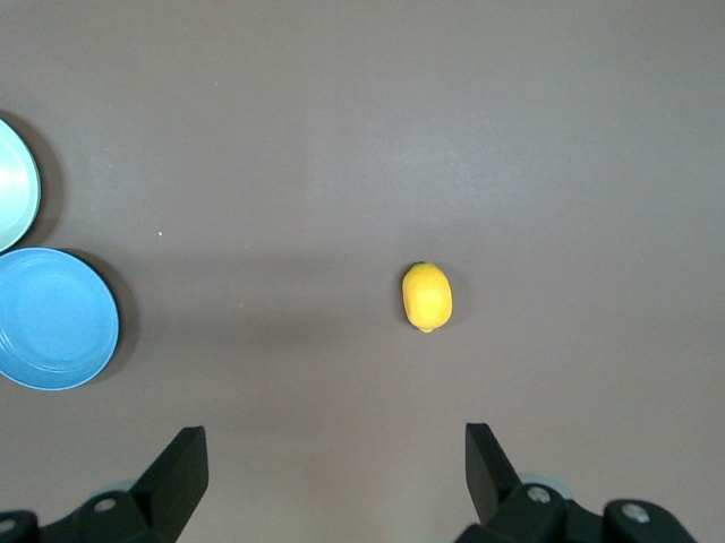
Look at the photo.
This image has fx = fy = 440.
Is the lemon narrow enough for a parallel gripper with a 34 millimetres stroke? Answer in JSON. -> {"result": false}
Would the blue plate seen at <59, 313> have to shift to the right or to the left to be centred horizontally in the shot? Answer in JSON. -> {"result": "right"}
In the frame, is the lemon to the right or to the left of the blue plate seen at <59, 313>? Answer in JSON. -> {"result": "right"}
